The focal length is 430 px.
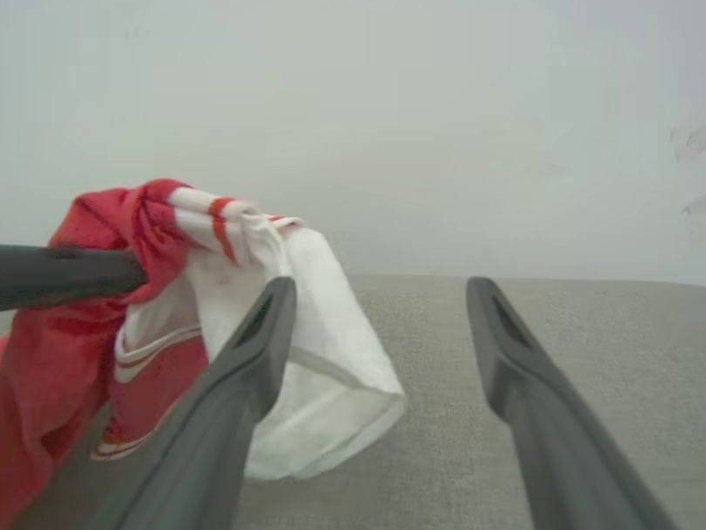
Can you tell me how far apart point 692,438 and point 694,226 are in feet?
1.48

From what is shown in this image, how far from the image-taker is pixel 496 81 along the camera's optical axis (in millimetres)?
525

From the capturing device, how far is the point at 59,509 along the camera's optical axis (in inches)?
8.59

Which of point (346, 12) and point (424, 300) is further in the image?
point (346, 12)

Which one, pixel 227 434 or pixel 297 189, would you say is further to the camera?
pixel 297 189

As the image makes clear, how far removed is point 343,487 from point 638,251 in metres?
0.57

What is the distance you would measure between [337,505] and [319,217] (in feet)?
1.53

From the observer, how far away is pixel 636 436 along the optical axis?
0.785ft

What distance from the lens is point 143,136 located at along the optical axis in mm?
623

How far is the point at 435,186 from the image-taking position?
591 millimetres

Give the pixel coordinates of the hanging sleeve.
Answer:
(324, 365)

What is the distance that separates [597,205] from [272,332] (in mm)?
604

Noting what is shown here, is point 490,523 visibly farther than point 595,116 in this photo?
No

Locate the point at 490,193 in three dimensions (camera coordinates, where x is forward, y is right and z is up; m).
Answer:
(0.584, 0.191, 0.100)

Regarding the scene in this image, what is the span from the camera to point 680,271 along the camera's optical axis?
0.59 meters

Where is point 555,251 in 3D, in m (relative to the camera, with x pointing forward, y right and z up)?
(0.604, 0.295, 0.019)

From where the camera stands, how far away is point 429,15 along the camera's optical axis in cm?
50.7

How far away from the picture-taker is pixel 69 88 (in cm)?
61.0
